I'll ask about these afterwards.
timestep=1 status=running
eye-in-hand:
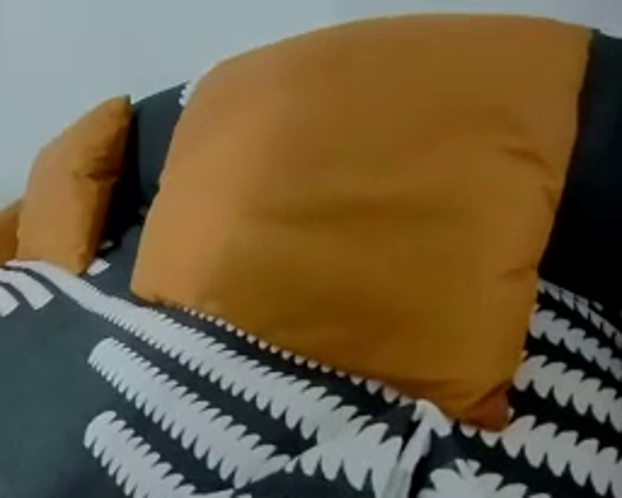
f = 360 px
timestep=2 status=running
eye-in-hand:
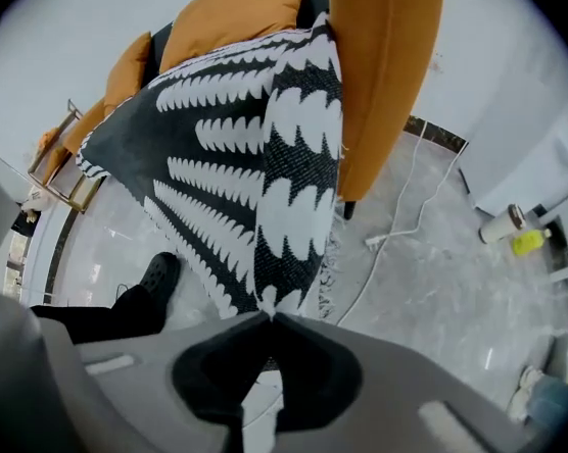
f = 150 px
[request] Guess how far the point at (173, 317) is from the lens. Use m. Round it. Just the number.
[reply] 0.34
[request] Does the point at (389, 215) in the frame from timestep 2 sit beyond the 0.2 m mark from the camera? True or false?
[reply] True
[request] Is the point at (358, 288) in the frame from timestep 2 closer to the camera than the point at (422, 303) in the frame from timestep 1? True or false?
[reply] False
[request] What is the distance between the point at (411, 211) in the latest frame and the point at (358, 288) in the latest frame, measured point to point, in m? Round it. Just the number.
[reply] 0.33
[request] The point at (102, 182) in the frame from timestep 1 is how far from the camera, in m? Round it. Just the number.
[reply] 0.75
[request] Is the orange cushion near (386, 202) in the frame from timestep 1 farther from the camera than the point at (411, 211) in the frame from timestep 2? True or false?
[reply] False
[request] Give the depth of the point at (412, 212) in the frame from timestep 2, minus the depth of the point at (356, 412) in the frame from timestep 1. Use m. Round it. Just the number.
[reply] 0.16
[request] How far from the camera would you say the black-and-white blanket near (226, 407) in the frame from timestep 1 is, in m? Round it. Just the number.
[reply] 0.30
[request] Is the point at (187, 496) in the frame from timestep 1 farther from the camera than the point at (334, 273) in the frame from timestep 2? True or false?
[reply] False
